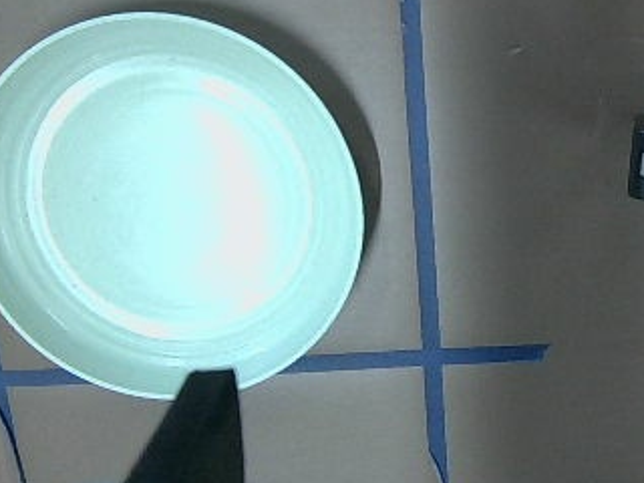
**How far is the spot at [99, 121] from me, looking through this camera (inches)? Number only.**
19.0

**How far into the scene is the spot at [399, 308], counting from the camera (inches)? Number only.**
19.8

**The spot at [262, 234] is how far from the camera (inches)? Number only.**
19.4

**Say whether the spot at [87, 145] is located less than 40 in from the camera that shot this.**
yes

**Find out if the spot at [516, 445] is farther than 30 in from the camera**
no

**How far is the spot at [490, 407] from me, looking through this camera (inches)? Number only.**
20.3

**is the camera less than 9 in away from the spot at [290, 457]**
no

